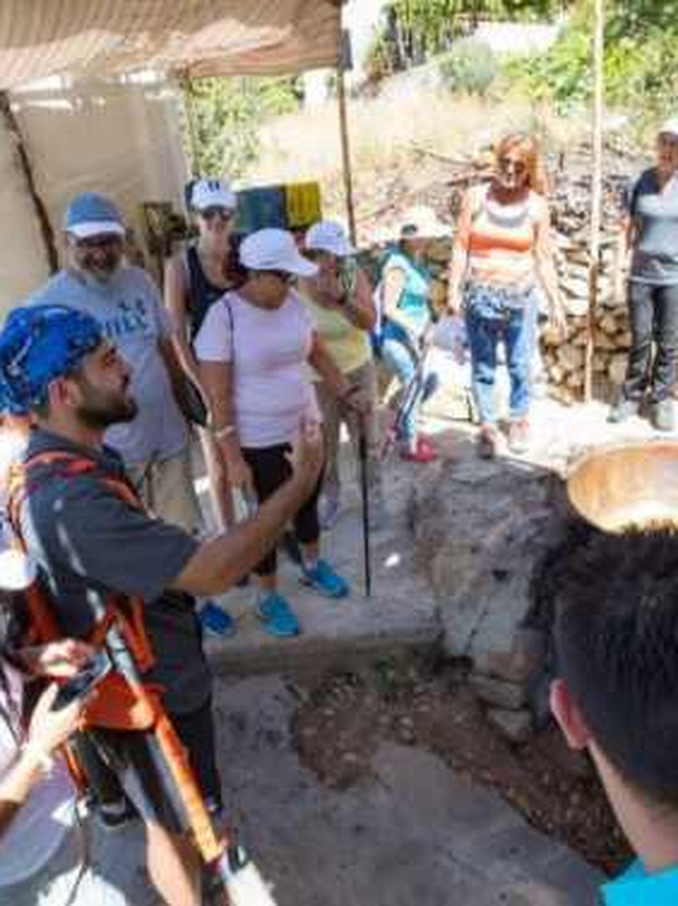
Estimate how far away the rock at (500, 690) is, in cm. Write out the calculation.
Endpoints: (467, 682), (526, 698)
True size ≈ 24.0 cm
Size in pixels = √((526 − 467)² + (698 − 682)²) = 61 px
Focal length ≈ 830 px
Depth = focal length × true size ÷ size in pixels = 830 × 24.0 ÷ 61 = 326.6 cm
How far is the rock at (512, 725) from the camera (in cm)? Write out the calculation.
Endpoints: (486, 716), (531, 716)
True size ≈ 17.2 cm
Size in pixels = 531 − 486 = 45 px
Depth = focal length × true size ÷ size in pixels = 830 × 17.2 ÷ 45 = 317.2 cm
